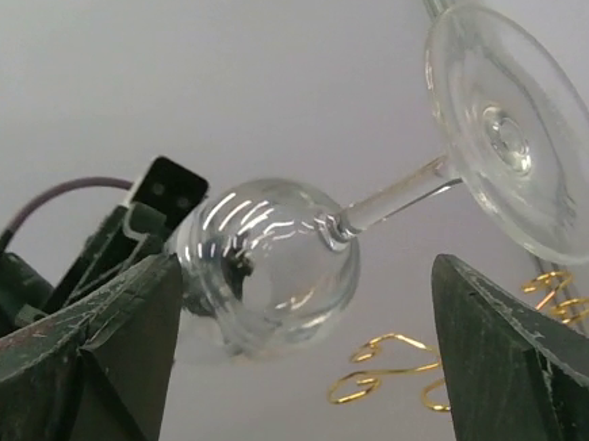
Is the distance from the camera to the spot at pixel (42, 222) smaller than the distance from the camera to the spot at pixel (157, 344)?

no

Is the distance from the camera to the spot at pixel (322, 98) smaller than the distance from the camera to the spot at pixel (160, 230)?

no

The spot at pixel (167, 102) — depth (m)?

approx. 0.797 m

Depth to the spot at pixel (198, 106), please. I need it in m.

approx. 0.805 m

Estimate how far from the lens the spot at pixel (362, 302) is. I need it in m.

approx. 0.825 m

